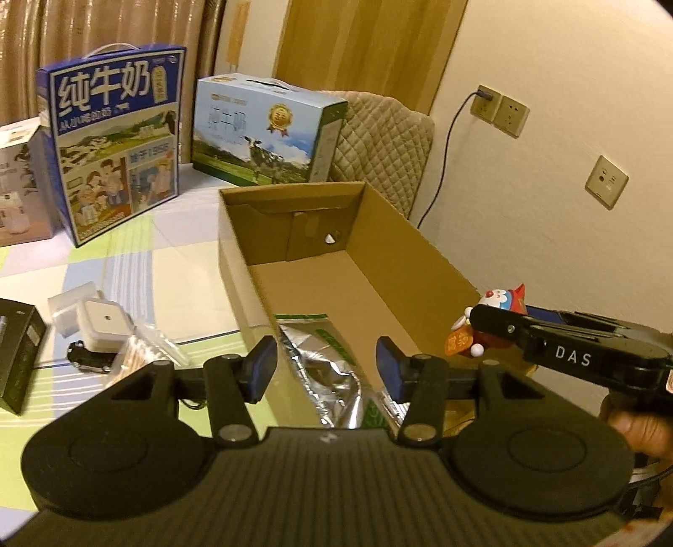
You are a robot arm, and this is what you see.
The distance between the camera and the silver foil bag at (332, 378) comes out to twenty-nine centimetres.
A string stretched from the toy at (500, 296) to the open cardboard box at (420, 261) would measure seventeen centimetres.
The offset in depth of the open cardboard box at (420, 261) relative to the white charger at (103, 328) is eleven centimetres.
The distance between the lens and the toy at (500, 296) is twenty centimetres.
